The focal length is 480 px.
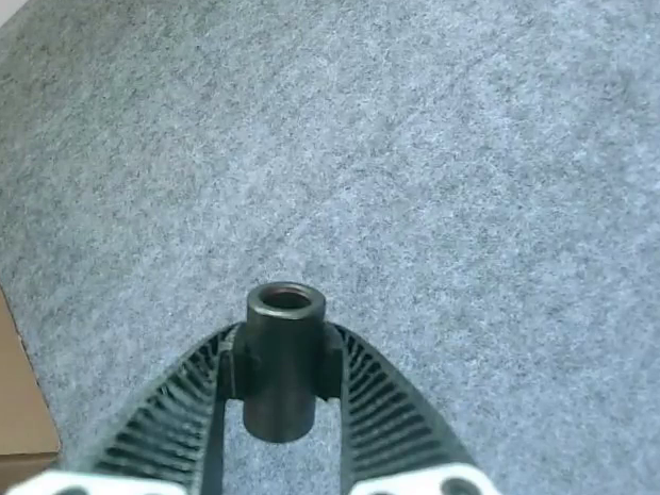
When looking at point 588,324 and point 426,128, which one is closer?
point 588,324

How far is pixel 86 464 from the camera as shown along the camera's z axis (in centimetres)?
7.9

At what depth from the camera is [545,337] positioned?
16.4 centimetres

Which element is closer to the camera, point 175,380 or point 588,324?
point 175,380

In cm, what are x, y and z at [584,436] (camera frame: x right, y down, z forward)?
(7.8, 5.8, 15.1)

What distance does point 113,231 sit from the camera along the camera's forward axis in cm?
24.4

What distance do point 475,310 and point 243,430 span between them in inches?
3.91

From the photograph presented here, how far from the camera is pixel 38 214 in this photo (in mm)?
266

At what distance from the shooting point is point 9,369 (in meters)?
0.219

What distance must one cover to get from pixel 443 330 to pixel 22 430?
178 millimetres

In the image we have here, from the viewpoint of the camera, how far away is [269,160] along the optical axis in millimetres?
226

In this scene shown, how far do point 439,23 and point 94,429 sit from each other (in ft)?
0.770

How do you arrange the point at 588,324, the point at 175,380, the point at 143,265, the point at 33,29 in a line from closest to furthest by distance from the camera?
the point at 175,380 → the point at 588,324 → the point at 143,265 → the point at 33,29

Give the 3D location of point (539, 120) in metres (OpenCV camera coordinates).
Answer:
(0.081, -0.049, 0.189)

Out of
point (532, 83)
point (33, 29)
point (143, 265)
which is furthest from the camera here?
point (33, 29)

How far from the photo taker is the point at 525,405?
15.9cm

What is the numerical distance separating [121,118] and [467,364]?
0.223m

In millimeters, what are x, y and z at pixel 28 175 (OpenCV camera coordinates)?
(-176, -42, 281)

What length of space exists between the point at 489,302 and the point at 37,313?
0.215m

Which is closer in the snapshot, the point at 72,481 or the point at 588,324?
the point at 72,481

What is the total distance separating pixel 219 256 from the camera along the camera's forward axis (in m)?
0.218

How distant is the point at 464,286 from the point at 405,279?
22mm

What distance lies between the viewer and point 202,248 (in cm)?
22.2
